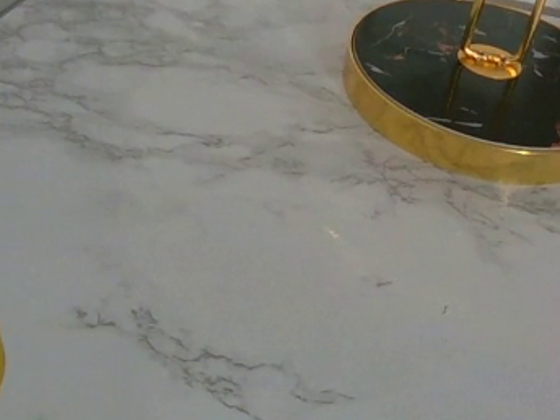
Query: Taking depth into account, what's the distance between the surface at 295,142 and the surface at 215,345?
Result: about 11.6 centimeters
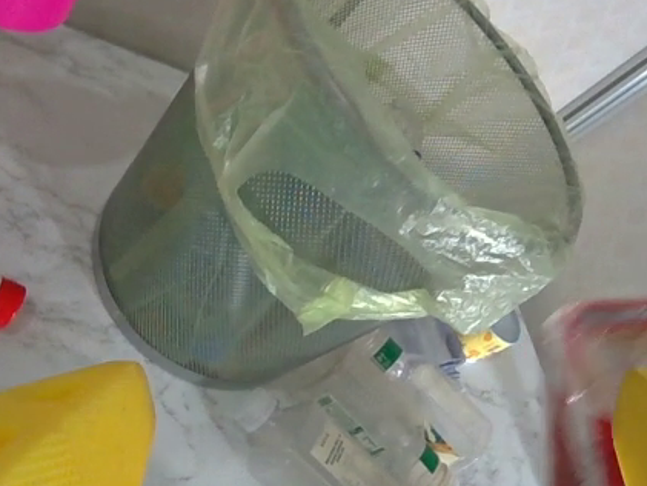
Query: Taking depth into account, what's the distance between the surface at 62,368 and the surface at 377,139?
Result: about 29.0 centimeters
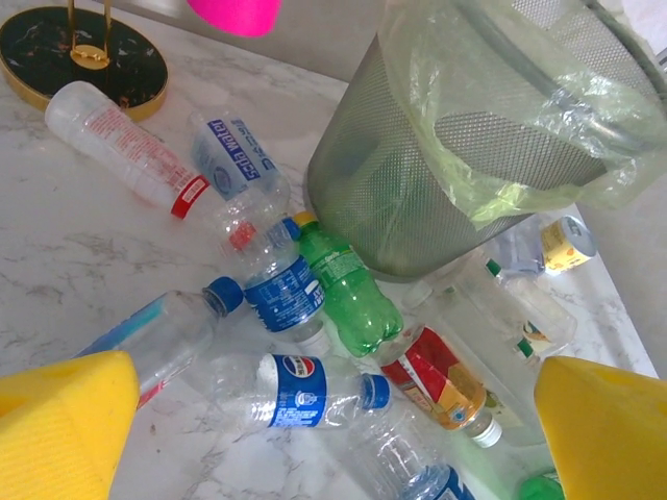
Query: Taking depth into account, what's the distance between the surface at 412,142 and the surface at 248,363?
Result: about 21.4 centimeters
